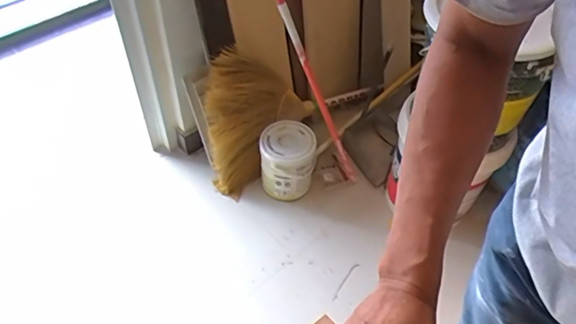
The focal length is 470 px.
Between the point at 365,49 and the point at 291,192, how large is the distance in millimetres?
648

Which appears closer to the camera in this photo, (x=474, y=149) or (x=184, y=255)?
(x=474, y=149)

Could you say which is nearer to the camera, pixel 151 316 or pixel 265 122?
pixel 151 316

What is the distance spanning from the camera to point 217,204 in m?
1.60

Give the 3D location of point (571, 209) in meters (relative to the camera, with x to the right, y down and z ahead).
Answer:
(0.221, 0.037, 0.368)

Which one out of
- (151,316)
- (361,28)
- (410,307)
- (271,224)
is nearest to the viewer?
(410,307)

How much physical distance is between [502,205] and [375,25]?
1.29 metres

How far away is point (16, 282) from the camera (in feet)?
4.64

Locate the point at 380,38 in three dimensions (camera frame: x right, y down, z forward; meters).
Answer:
(0.358, -0.478, 1.822)

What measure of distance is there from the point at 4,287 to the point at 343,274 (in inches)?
42.47

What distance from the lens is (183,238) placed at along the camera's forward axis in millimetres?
1500

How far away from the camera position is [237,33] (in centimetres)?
135.1

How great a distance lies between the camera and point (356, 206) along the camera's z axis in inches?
61.48

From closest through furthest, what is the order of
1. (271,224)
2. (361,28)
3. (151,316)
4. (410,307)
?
(410,307), (151,316), (271,224), (361,28)

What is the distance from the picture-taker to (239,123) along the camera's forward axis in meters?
1.52

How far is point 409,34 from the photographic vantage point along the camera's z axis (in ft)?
5.83

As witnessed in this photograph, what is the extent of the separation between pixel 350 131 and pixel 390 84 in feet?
0.84

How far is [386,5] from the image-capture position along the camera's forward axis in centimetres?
167.0

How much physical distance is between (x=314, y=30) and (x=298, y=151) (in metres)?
0.39

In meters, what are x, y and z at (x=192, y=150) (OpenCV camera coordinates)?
(-0.355, -0.044, 1.751)

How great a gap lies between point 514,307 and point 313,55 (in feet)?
3.50

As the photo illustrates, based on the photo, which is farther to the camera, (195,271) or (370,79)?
(370,79)

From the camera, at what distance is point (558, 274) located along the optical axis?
1.622 ft
